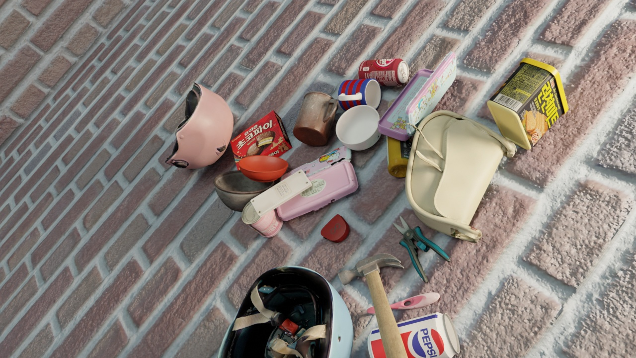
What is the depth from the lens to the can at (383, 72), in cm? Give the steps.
Edges: (358, 73), (409, 72)
Actual size across the view ≈ 12.3 cm
Apparent size = √((409 − 358)² + (73 − 72)²) = 51 px
Focal length ≈ 460 px
Depth = focal length × actual size ÷ apparent size = 460 × 12.3 ÷ 51 = 110.9 cm
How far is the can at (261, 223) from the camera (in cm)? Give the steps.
Edges: (245, 206), (279, 230)
Actual size across the view ≈ 9.8 cm
Apparent size = √((279 − 245)² + (230 − 206)²) = 42 px
Depth = focal length × actual size ÷ apparent size = 460 × 9.8 ÷ 42 = 107.3 cm
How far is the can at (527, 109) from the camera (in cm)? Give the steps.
Edges: (558, 71), (500, 131)
Actual size across the view ≈ 14.9 cm
Apparent size = √((558 − 500)² + (131 − 71)²) = 83 px
Depth = focal length × actual size ÷ apparent size = 460 × 14.9 ÷ 83 = 82.6 cm
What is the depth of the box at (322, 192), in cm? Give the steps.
Edges: (276, 208), (354, 169)
Actual size across the view ≈ 19.9 cm
Apparent size = √((354 − 276)² + (208 − 169)²) = 87 px
Depth = focal length × actual size ÷ apparent size = 460 × 19.9 ÷ 87 = 105.2 cm
